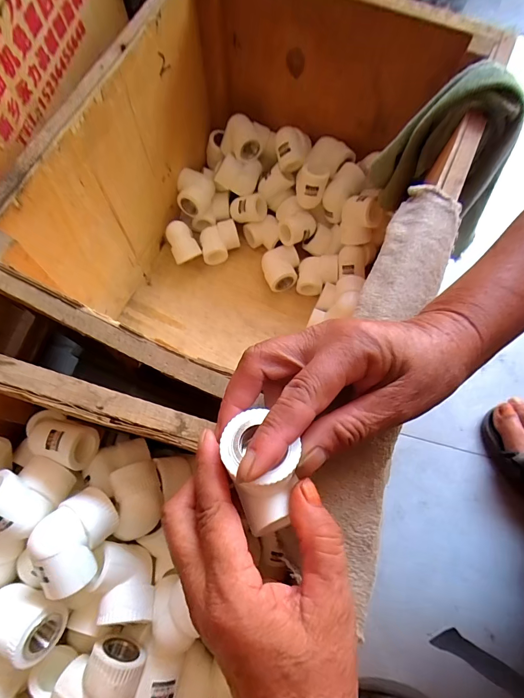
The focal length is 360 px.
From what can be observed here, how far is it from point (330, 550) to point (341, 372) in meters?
0.081

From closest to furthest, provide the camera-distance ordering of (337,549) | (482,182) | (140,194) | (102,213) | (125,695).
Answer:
(337,549) → (125,695) → (482,182) → (102,213) → (140,194)

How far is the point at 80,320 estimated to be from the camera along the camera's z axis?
263 millimetres

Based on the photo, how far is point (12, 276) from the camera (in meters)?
0.273

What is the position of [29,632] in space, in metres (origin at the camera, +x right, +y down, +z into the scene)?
(-0.158, 0.193, 0.230)

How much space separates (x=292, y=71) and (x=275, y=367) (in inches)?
18.84

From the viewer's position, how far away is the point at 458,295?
0.733 ft

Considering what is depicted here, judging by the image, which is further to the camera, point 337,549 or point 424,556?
point 424,556

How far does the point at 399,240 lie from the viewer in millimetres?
292

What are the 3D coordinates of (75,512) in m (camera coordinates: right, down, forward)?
(-0.134, 0.118, 0.249)

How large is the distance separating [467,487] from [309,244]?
388 mm

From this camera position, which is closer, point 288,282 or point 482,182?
point 482,182

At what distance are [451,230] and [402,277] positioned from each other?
6.0 cm

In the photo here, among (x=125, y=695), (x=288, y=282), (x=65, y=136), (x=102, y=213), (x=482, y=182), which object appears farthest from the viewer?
(x=288, y=282)

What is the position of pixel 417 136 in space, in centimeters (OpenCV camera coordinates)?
(14.4, -19.6, 35.9)

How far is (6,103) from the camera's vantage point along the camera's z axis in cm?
35.3

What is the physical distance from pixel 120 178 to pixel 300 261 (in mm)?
255

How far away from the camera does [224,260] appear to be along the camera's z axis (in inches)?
21.68

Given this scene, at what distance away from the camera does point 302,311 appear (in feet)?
1.785

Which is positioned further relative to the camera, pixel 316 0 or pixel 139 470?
pixel 316 0

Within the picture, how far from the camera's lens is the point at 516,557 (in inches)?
17.30

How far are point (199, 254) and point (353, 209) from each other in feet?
0.733

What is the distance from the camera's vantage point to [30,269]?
0.310 m
